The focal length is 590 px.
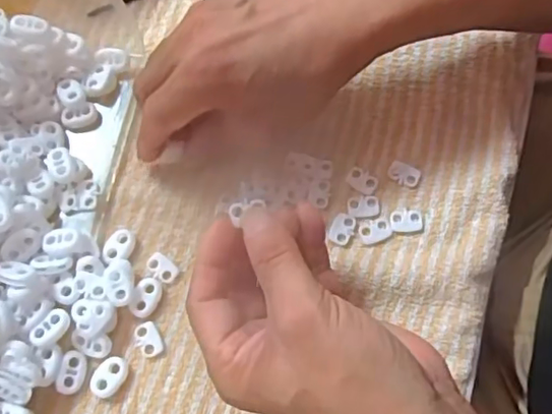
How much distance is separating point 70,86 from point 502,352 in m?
0.320

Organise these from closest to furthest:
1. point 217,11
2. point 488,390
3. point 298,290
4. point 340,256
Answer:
point 298,290 → point 217,11 → point 340,256 → point 488,390

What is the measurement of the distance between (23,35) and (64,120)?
0.053m

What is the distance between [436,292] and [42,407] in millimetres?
220

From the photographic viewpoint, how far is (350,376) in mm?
232

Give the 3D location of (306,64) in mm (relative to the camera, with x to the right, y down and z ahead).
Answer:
(15, -69, 293)

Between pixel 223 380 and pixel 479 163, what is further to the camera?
pixel 479 163

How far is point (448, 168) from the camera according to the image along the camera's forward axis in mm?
359

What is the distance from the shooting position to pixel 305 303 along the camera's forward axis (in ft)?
0.800

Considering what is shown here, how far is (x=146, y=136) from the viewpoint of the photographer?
320 millimetres

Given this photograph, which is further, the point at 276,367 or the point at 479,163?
the point at 479,163

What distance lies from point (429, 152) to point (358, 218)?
0.207 feet

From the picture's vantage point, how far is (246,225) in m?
0.281

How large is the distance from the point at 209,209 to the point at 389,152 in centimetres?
11.4

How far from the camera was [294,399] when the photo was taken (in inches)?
9.61

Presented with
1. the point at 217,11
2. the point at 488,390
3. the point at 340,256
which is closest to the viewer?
the point at 217,11

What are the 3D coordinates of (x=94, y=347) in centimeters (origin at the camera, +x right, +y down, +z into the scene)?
(-9.7, 7.5, 31.4)

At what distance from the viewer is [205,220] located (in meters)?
0.347

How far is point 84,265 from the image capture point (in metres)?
0.321

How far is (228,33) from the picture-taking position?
11.36 inches

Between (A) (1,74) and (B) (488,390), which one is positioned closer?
(A) (1,74)

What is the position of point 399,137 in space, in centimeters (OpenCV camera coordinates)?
(7.5, -4.2, 36.8)

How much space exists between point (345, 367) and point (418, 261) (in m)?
0.121
